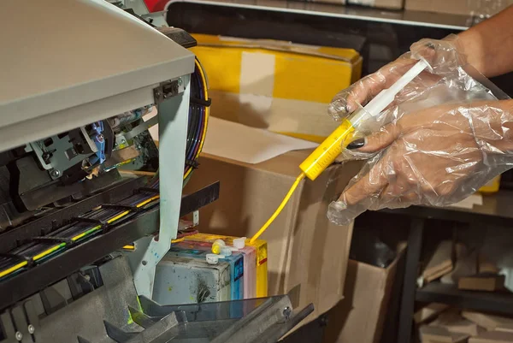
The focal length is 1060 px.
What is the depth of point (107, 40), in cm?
88.6
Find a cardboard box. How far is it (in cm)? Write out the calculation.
Pixel: (294, 227)
Opposite edges: (210, 127), (342, 296)
Size in the image = √((342 - 210)² + (296 - 127)²) = 214 px
Physical size ≈ 26.1 cm
Depth = focal length · physical size / size in the image = 1060 · 26.1 / 214 = 129.3 cm
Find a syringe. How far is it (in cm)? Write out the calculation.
Pixel: (344, 136)
Opposite edges: (250, 240), (421, 59)
Size in the image = √((421 - 250)² + (240 - 59)²) = 249 px
Physical size ≈ 23.9 cm
Depth = focal length · physical size / size in the image = 1060 · 23.9 / 249 = 101.7 cm
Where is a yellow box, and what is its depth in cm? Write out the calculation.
Pixel: (275, 82)
Opposite edges: (207, 72), (356, 80)
Size in the image = √((356 - 207)² + (80 - 72)²) = 149 px
Physical size ≈ 20.7 cm
Depth = focal length · physical size / size in the image = 1060 · 20.7 / 149 = 147.3 cm
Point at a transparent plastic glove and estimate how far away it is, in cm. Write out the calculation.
Pixel: (395, 69)
Opposite edges: (328, 109), (458, 45)
Size in the image = √((458 - 328)² + (109 - 45)²) = 145 px
Physical size ≈ 14.8 cm
Depth = focal length · physical size / size in the image = 1060 · 14.8 / 145 = 108.2 cm
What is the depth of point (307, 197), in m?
1.278
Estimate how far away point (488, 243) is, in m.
1.758
